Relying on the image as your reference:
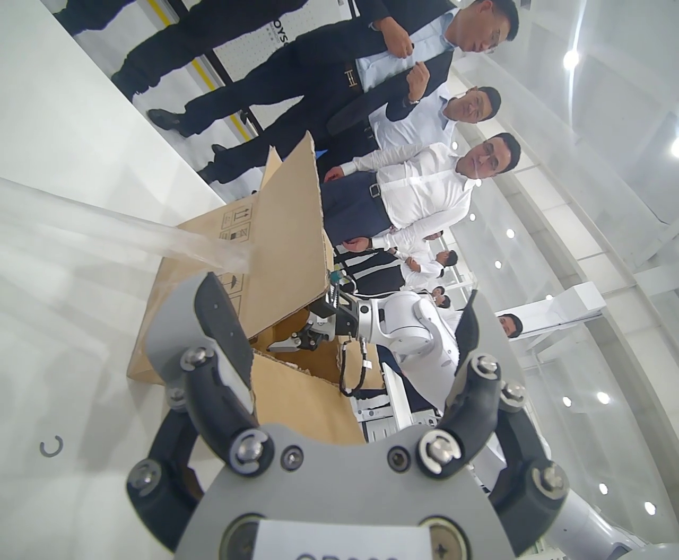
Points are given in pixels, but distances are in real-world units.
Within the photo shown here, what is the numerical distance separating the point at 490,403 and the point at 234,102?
1.635 meters

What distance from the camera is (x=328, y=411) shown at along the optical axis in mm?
349

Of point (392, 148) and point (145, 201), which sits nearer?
point (145, 201)

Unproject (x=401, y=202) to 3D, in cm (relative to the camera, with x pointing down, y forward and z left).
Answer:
(-42.0, 135.4, -31.1)

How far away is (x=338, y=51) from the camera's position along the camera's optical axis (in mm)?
1057

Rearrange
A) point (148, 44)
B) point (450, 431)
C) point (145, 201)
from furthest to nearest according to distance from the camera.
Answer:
point (148, 44)
point (145, 201)
point (450, 431)

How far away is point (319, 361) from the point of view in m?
0.525

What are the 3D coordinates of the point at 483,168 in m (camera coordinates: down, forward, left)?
(-0.575, 1.270, -0.713)

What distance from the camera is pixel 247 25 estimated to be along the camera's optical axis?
96.9cm

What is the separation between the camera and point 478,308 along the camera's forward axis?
0.338 ft

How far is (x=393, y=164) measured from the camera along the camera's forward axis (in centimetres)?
138.1

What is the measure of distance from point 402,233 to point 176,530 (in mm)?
1538

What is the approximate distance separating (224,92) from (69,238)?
1.379m

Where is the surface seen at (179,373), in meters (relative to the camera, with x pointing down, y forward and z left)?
(0.029, 0.078, 0.052)

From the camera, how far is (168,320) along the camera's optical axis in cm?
8.1

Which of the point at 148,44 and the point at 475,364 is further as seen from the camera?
the point at 148,44

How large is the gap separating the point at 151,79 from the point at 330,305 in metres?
1.470

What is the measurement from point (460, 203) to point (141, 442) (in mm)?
1570

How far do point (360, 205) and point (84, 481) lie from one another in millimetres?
1347

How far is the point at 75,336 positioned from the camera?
0.793ft

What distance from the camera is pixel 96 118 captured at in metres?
0.316

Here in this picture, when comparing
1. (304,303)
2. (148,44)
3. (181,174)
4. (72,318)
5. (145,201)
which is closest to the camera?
(304,303)
